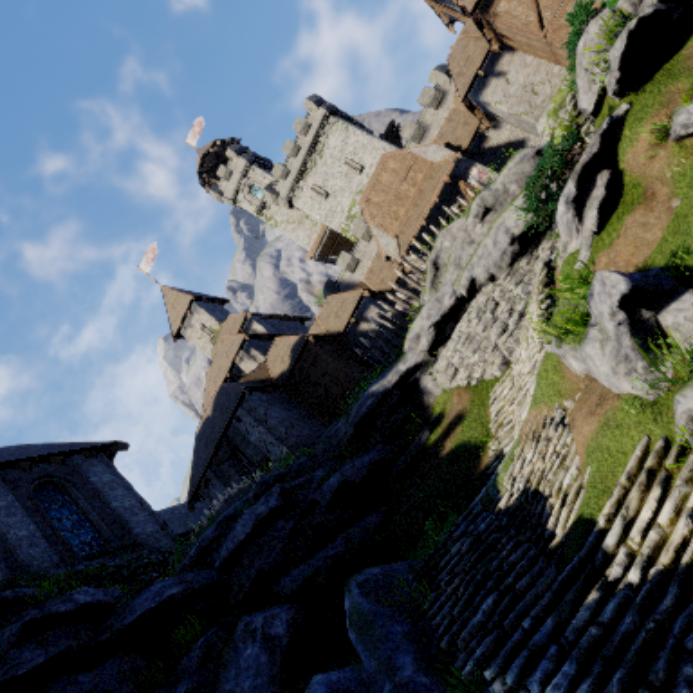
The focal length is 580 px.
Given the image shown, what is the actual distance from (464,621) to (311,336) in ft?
68.2

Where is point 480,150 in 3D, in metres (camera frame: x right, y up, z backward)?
(7.64, 11.10, -31.65)

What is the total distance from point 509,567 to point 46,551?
15.6 metres

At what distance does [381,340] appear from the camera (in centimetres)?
2441

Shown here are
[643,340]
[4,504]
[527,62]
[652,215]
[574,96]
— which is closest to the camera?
[643,340]

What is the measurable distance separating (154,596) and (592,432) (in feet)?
44.1

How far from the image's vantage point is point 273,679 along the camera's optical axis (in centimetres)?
1446

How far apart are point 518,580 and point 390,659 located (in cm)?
309

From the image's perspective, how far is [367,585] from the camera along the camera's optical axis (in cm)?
1355

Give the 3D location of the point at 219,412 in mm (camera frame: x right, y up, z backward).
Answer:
(-6502, -3323, -30561)

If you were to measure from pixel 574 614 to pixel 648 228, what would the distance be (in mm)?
7313

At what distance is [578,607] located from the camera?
7.29 metres

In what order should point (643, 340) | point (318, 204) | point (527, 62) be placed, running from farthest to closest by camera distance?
1. point (318, 204)
2. point (527, 62)
3. point (643, 340)

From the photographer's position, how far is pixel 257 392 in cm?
2982

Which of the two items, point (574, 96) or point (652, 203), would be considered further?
point (574, 96)

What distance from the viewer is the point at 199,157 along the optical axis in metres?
69.5

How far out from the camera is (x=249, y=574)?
17.6 meters

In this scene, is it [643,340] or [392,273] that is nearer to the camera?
[643,340]

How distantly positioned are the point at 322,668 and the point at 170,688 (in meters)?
3.89

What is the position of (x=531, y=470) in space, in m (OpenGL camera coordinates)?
(3.68, -2.41, -11.36)

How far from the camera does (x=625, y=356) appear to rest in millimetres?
8770

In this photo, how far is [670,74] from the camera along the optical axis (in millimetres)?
11650

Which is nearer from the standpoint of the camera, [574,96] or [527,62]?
[574,96]
